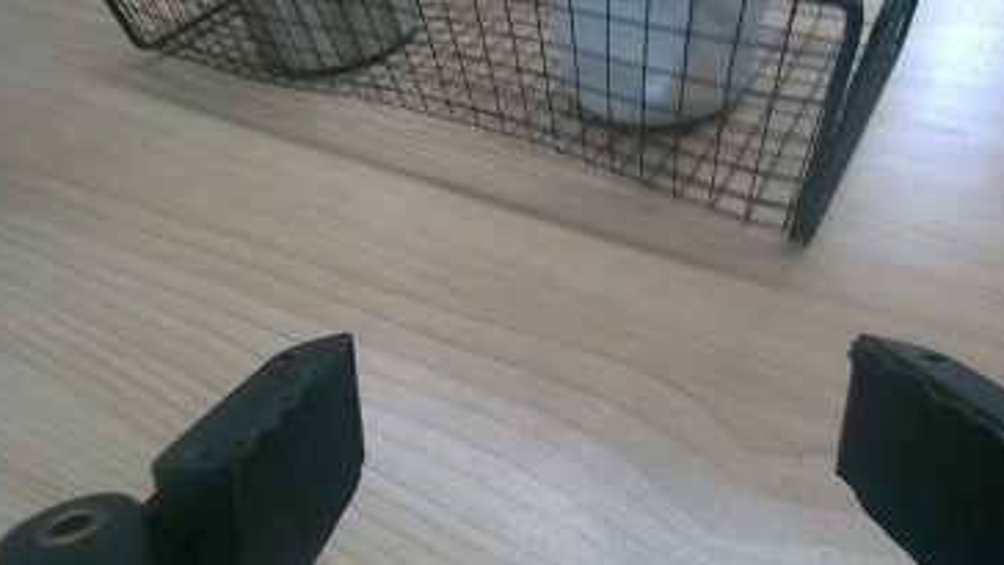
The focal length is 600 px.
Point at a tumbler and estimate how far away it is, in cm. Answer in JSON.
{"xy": [324, 28], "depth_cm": 28.6}
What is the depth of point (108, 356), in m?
0.202
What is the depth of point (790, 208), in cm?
21.0
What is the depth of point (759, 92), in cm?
24.8
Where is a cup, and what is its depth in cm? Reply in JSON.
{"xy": [655, 53], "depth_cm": 21.2}
